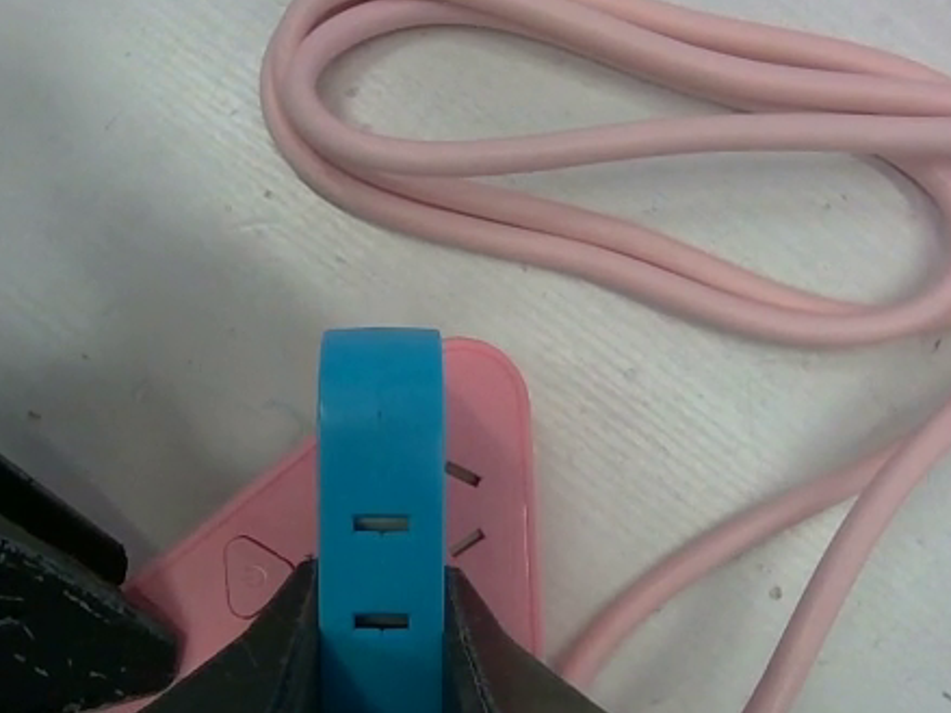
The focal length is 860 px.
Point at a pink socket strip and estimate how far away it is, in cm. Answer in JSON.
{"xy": [802, 92], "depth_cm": 18.7}
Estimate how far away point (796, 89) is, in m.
0.19
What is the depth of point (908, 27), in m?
0.19
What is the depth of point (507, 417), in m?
0.16
